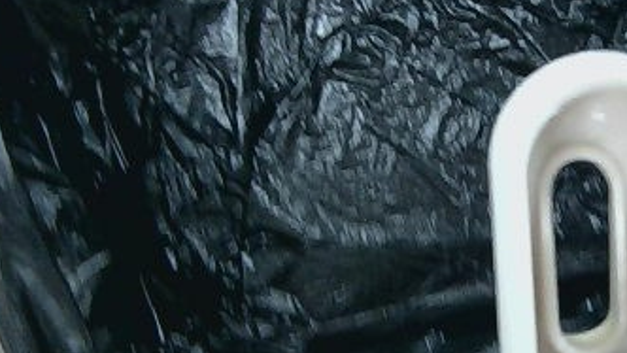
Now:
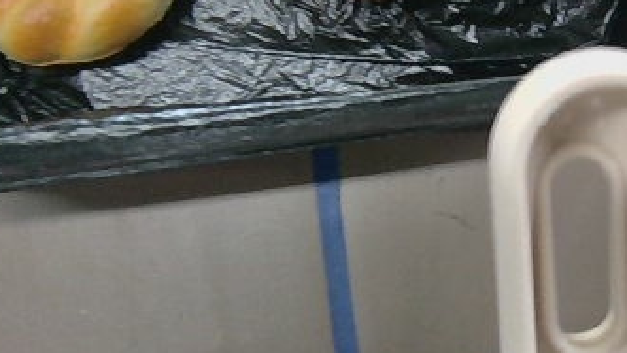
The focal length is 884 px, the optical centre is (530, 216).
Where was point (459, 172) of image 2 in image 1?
hidden
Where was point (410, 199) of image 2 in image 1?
hidden
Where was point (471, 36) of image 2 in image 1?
hidden
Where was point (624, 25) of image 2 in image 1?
out of view
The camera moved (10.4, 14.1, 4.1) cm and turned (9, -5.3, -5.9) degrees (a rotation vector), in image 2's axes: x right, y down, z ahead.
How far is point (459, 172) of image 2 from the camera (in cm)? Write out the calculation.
Same point in image 1: hidden, so can't triangulate
Estimated depth ≈ 36.7 cm
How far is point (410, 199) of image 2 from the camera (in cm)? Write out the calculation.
Same point in image 1: hidden, so can't triangulate
Estimated depth ≈ 36.7 cm
